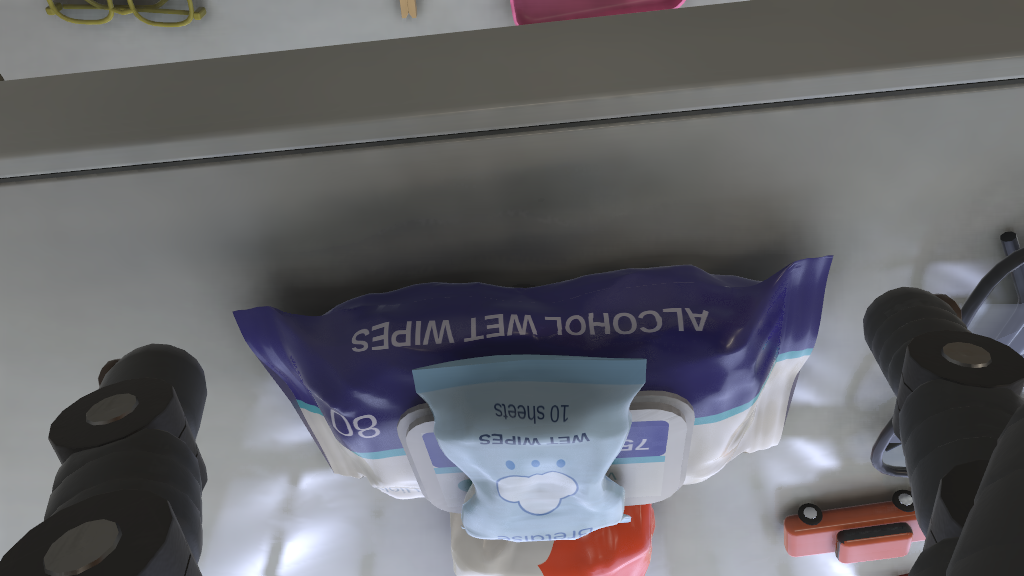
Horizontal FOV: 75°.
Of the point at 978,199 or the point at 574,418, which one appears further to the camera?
the point at 978,199

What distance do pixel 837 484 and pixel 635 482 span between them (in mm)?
145

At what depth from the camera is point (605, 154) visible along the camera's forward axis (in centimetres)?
19.5

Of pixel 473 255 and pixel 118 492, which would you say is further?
pixel 473 255

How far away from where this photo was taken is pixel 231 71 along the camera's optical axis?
220 mm

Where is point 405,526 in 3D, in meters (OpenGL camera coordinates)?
(-0.055, -0.123, -0.345)

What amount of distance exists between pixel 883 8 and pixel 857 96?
0.042 meters

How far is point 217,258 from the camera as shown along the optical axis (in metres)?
0.220

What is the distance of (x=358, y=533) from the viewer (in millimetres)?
349

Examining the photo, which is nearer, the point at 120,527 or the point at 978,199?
the point at 120,527

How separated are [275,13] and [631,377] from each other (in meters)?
0.587

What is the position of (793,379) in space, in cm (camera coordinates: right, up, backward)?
(10.5, -3.4, -24.9)

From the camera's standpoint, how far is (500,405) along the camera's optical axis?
18.8 cm

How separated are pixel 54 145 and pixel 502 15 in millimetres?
506

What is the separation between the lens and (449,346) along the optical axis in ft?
0.665

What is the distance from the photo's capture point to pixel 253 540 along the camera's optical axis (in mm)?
353

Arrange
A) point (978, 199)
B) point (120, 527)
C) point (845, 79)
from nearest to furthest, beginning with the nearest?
point (120, 527), point (845, 79), point (978, 199)

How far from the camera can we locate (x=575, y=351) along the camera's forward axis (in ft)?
0.667

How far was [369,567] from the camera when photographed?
37.7 centimetres

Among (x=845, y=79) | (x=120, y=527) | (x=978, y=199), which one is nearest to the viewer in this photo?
(x=120, y=527)

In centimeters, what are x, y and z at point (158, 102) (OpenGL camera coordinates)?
(-11.0, 5.8, -20.8)

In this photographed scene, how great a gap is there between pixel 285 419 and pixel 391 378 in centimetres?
9.8

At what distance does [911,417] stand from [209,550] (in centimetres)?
36.3
